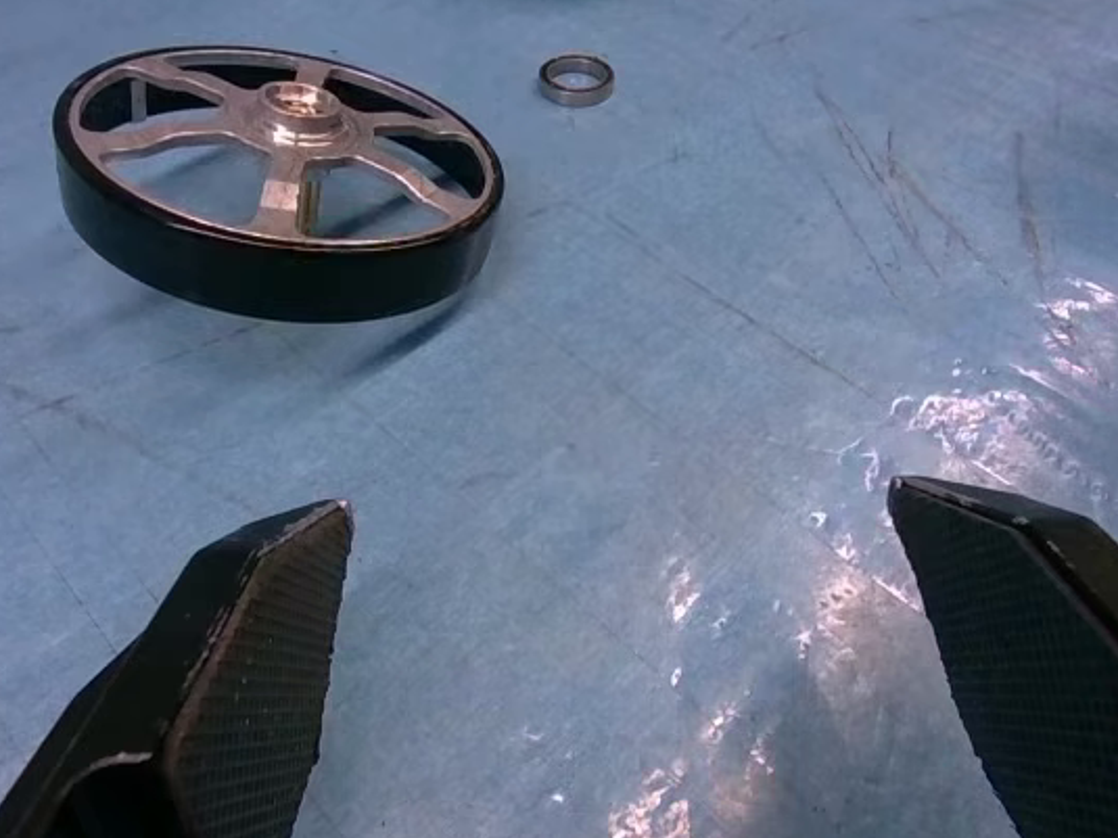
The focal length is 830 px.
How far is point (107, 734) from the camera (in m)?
0.061
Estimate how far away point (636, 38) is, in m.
0.233
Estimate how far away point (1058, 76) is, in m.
0.231
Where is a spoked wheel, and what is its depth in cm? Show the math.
Pixel: (316, 115)
Edge pixels: (57, 149), (488, 220)
Size in the image = √((488 − 57)² + (220 − 149)²) = 437 px
Actual size ≈ 7.3 cm
Depth = focal length × actual size / size in the image = 830 × 7.3 / 437 = 13.9 cm
